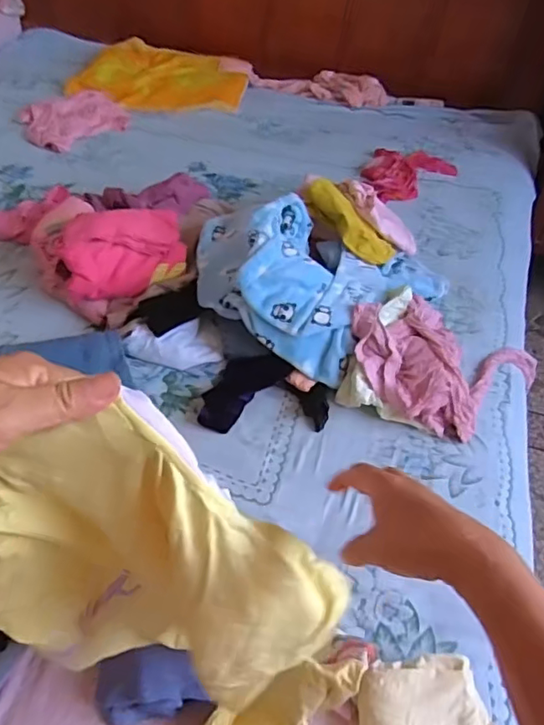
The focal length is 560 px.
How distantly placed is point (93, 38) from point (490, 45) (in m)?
1.594

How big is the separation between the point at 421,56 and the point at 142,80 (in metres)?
1.012

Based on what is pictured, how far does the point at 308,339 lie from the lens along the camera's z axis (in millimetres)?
1105

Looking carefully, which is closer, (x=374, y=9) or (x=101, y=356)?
(x=101, y=356)

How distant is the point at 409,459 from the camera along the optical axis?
41.95 inches

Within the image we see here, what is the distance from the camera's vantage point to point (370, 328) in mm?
1098

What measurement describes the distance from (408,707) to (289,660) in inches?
12.33

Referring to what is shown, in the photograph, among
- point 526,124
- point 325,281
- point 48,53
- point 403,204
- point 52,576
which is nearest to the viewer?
point 52,576

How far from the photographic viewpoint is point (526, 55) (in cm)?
199.5

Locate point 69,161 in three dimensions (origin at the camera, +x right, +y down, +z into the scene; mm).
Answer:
(-618, -615, 1721)

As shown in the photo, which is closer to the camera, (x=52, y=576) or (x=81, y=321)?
(x=52, y=576)

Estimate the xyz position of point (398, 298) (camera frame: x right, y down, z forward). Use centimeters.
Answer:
(26.6, -13.5, 118.3)

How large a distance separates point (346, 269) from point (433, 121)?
96.3 centimetres

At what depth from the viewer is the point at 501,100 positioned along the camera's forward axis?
6.890ft

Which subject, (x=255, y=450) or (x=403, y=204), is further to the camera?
(x=403, y=204)

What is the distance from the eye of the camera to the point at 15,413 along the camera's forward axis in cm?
25.9

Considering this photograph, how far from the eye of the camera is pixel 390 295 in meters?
1.194

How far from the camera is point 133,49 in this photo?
2158 mm

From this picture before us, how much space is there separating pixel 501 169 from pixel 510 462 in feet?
3.586

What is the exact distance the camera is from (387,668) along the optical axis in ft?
2.460

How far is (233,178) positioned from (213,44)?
1.011m

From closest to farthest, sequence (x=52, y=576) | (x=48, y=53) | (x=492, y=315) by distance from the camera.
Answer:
1. (x=52, y=576)
2. (x=492, y=315)
3. (x=48, y=53)

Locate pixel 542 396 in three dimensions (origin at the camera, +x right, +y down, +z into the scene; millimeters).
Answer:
(909, 114, 1890)
